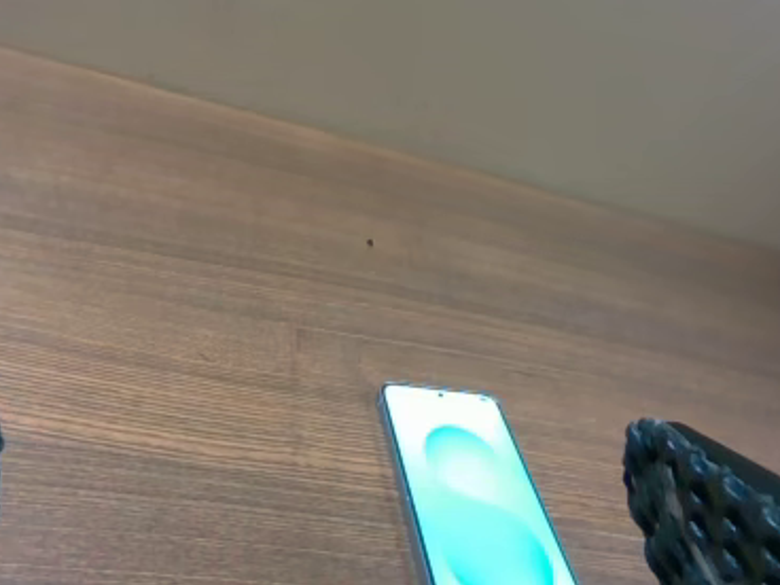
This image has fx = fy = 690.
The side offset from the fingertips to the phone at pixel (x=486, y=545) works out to 2.8 inches right.
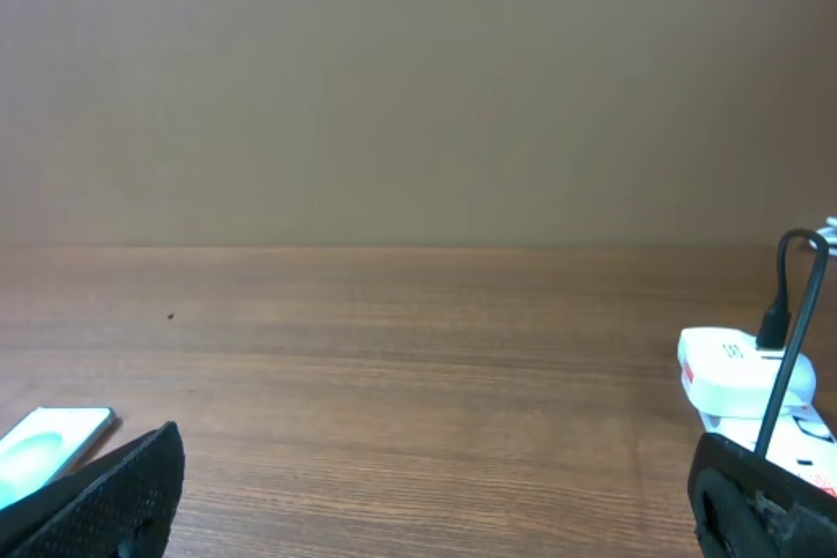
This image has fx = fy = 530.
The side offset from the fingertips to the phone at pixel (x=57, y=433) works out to 10.7 inches left.
